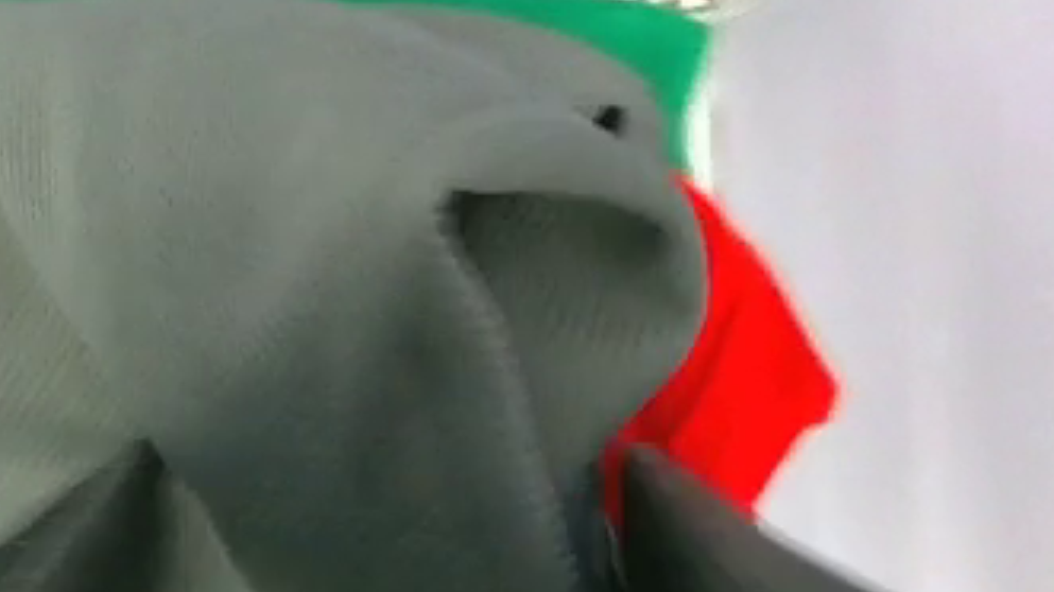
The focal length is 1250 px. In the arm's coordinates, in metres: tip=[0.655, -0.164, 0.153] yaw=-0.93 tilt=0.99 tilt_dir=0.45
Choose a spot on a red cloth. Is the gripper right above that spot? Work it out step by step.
Red cloth: at (753, 389)
Going straight down, the gripper lands at: (386, 471)
Offset right in the picture ~ 0.057 m
Offset up in the picture ~ 0.010 m
Picture right, in the arm's axes = (cos(yaw), sin(yaw)) = (cos(-0.93), sin(-0.93)) = (0.598, -0.802)
Picture up, in the arm's axes = (-sin(yaw), cos(yaw)) = (0.802, 0.598)
Move = offset right * picture right + offset up * picture up = 0.057 * (0.598, -0.802) + 0.010 * (0.802, 0.598) = (0.042, -0.040) m
Goal = tip + move = (0.655, -0.164) + (0.042, -0.040) = (0.697, -0.204) m
Length of the move = sqrt(0.042**2 + (-0.040)**2) = 0.058 m
Lined up (within 0.02 m)? 0.058 >= 0.02, so no
